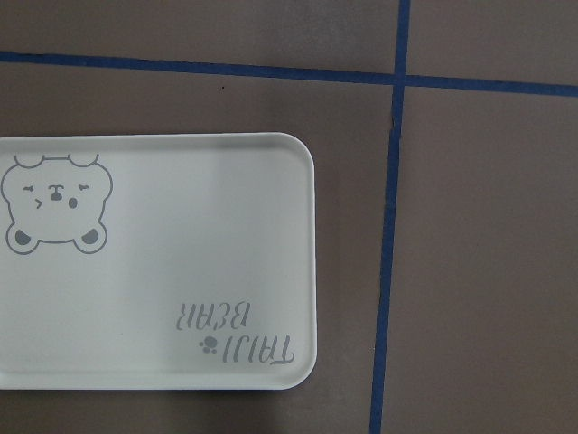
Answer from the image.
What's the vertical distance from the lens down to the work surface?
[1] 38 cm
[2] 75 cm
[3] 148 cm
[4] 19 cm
1
